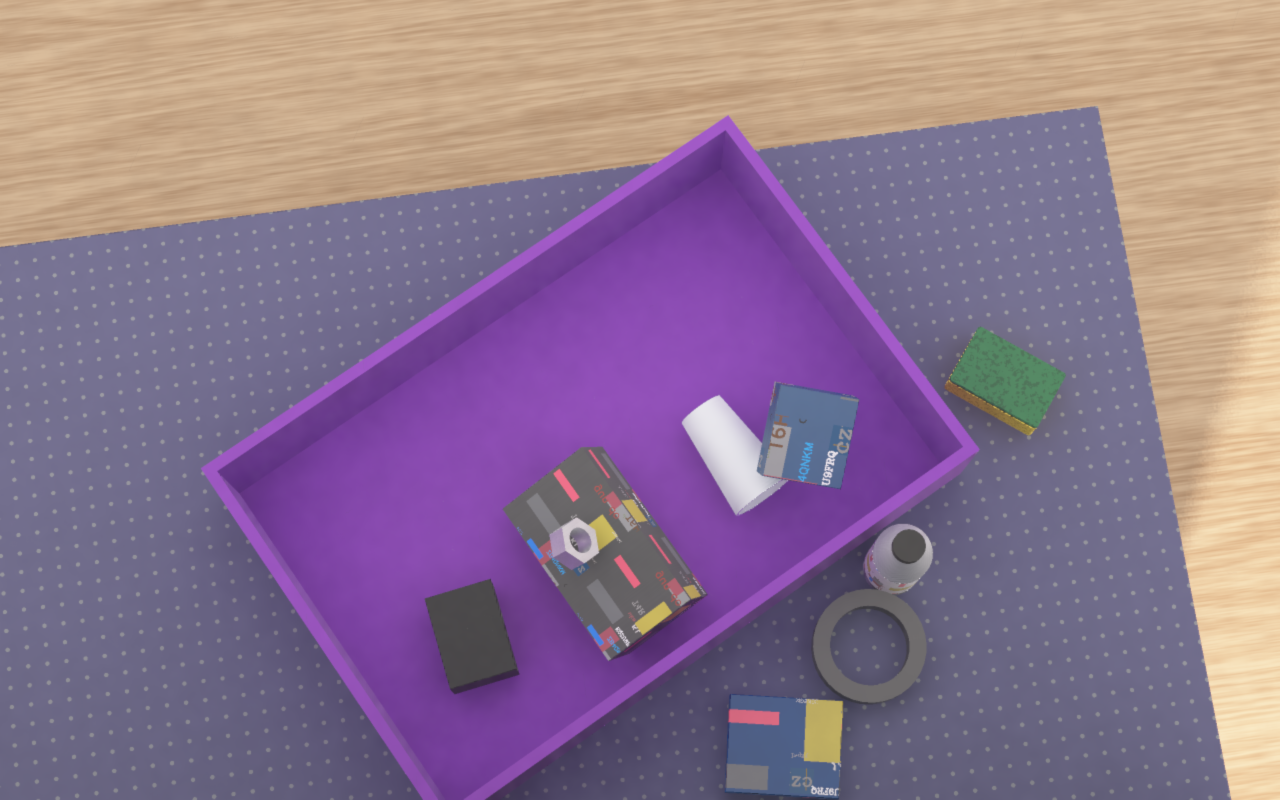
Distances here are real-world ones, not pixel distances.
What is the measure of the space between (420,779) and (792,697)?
0.373 meters

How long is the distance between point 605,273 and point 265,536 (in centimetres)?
42.5

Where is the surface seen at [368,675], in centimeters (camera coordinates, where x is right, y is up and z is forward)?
(-26.0, -26.4, 208.0)

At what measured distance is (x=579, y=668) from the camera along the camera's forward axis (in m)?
2.082

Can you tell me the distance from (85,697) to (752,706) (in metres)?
0.638

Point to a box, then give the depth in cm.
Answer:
(783, 746), 204.8 cm

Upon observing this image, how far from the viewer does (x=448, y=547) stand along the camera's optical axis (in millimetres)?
2107

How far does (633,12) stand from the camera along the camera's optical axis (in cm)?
307.2

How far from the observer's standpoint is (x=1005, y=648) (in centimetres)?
209.1

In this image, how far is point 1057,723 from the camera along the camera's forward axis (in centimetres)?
207.5

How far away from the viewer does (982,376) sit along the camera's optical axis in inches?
83.00

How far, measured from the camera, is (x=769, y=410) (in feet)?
6.729

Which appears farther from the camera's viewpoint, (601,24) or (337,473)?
(601,24)

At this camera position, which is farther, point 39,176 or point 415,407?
point 39,176

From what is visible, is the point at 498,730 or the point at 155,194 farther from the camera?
the point at 155,194

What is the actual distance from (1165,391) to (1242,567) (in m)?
0.258

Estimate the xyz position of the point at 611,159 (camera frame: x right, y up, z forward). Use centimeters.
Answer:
(-4.0, 33.5, 302.4)

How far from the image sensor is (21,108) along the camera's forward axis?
303.7 centimetres
